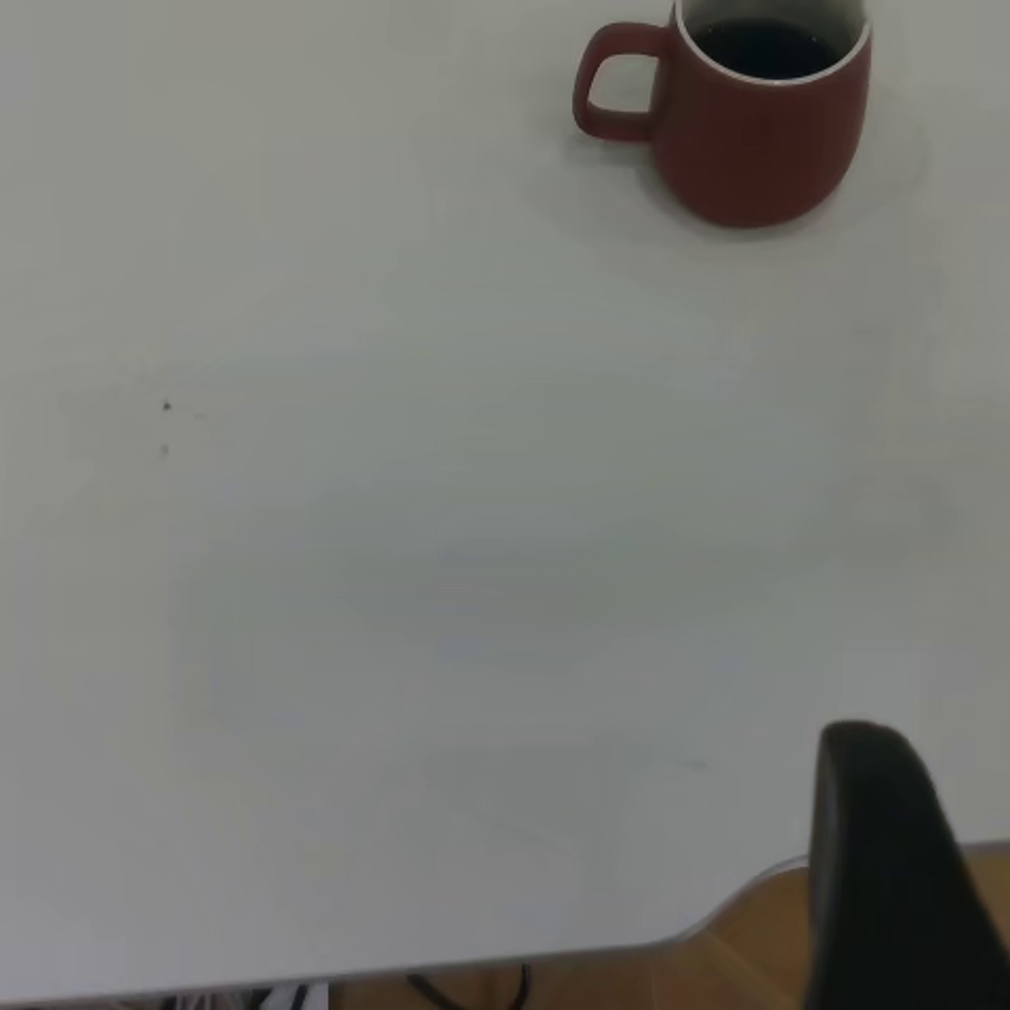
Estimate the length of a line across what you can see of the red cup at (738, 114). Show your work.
True size ≈ 12.9 cm
Edges: (573, 114), (863, 114)
Apparent size = 863 − 573 = 290 px
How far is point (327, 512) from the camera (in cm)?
52.0
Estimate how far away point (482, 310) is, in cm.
56.0
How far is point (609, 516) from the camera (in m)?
0.518
